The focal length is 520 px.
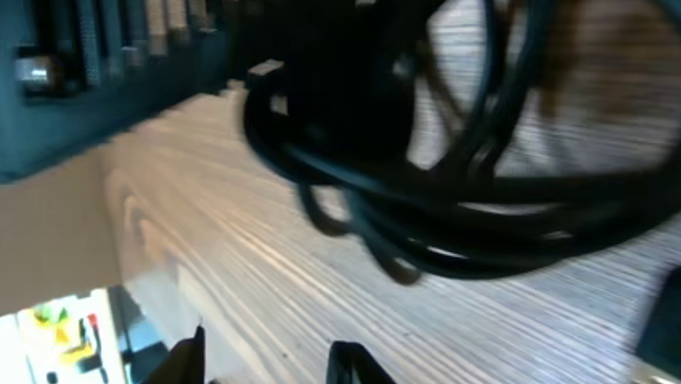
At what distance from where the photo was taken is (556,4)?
0.155 m

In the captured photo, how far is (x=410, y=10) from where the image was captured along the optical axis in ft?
0.404

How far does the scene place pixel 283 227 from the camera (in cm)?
32.8

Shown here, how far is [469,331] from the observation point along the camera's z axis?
21.9cm

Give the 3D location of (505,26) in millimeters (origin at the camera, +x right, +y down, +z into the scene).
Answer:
(51, -53, 171)

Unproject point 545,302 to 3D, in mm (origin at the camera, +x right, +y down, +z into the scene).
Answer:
(68, 37, 187)

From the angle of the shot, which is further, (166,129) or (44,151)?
(166,129)

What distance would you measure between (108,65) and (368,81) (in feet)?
0.199

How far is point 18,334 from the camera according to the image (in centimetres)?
190.1

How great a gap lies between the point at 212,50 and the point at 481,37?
112 mm

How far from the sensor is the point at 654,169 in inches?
5.77

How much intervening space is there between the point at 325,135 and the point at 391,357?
17.9 centimetres

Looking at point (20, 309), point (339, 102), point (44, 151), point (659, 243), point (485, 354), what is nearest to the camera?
point (44, 151)

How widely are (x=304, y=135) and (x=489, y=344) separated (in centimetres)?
13.5

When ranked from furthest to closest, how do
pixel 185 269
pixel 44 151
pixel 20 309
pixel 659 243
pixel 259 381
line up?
1. pixel 20 309
2. pixel 185 269
3. pixel 259 381
4. pixel 659 243
5. pixel 44 151

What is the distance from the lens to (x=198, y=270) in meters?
0.492

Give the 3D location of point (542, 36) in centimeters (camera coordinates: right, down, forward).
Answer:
(5.8, -4.6, 15.9)

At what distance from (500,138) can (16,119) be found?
0.144 metres

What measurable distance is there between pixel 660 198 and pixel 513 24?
0.069m

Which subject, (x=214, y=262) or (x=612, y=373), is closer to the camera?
(x=612, y=373)

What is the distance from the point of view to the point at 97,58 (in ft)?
0.286

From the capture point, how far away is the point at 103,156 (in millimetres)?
738

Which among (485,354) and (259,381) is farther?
(259,381)
